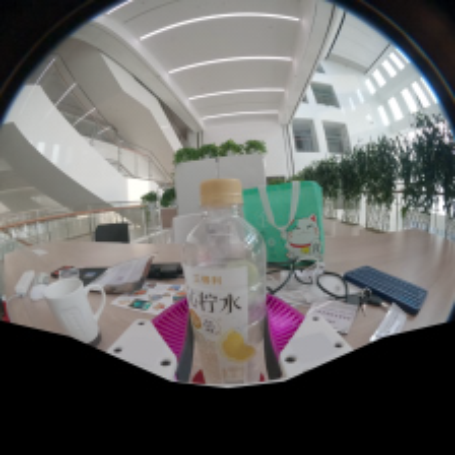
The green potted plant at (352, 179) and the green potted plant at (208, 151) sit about 111 in from each other.
